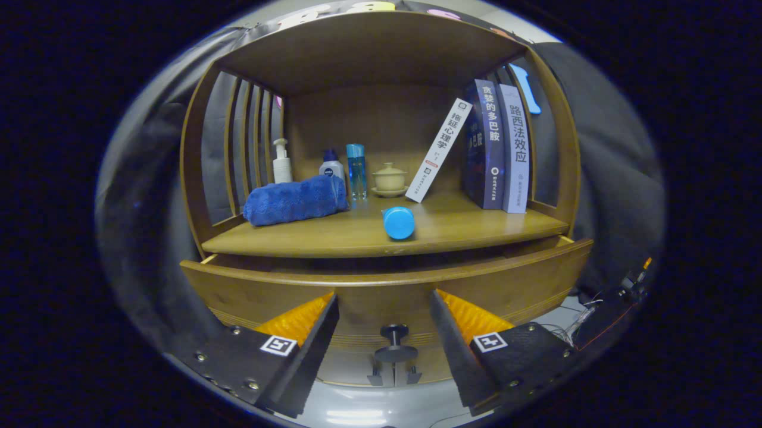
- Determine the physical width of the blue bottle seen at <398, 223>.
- 30 mm.
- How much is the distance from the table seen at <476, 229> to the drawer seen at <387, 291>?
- 139 mm.
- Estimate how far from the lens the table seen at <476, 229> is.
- 214 mm.
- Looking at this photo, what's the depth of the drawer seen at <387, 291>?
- 141 mm.
